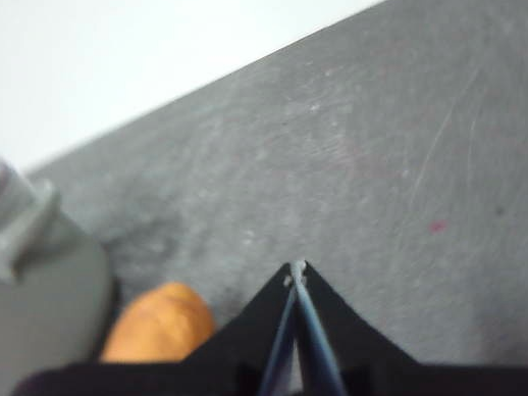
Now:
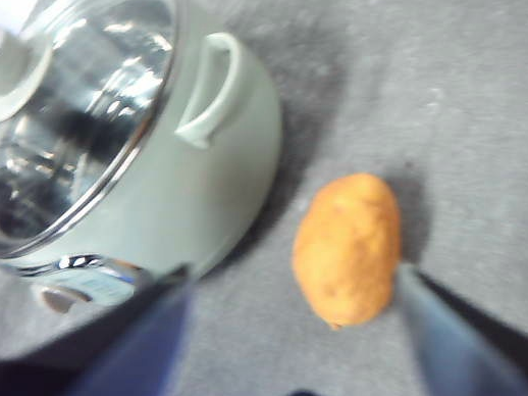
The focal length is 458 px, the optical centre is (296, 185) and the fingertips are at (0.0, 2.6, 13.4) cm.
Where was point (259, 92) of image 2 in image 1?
[83, 252]
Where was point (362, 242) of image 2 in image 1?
[164, 331]
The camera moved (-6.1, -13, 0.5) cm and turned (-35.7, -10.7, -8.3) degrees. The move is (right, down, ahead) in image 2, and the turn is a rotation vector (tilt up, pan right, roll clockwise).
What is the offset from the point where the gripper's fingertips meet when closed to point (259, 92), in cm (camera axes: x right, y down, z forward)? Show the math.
Same point in image 1: (83, 252)
Lens distortion: small
Corrected for the turn = (83, 252) rotated by (35.7, 10.7, 8.3) degrees = (176, -75)
Parallax in y = -75 - 92 = -167 px
Pixels from centre = -75 - 185 = -260 px
Depth = (focal length * move down - pixels from centre * move ahead) / parallax = (458 * (-13) - (-260) * 0.5) / (-167) = (-5954 - (-130)) / (-167) = -5824 / (-167) = 34.9 cm
Right of the camera = (x - centre x) * depth / focal length = (259 - 296) * 34.9 / 458 = -2.8 cm
Down from the camera = (y - centre y) * depth / focal length = (92 - 185) * 34.9 / 458 = -7.1 cm
From the fingertips = (right, down, depth) - fingertips = (-2.8, -7.1, 34.9) - (0.0, 2.6, 13.4) = (-2.8, -9.7, 21.5) cm
Between the fingers? no
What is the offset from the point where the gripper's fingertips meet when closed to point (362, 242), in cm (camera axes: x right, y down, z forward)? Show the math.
Same point in image 1: (164, 331)
Lens distortion: small
Corrected for the turn = (164, 331) rotated by (35.7, 10.7, 8.3) degrees = (256, 22)
Parallax in y = 22 - 242 = -220 px
Pixels from centre = 22 - 185 = -163 px
Depth = (focal length * move down - pixels from centre * move ahead) / parallax = (458 * (-13) - (-163) * 0.5) / (-220) = (-5954 - (-81.5)) / (-220) = -5872.5 / (-220) = 26.7 cm
Right of the camera = (x - centre x) * depth / focal length = (362 - 296) * 26.7 / 458 = 3.8 cm
Down from the camera = (y - centre y) * depth / focal length = (242 - 185) * 26.7 / 458 = 3.3 cm
From the fingertips = (right, down, depth) - fingertips = (3.8, 3.3, 26.7) - (0.0, 2.6, 13.4) = (3.8, 0.7, 13.3) cm
Between the fingers? no
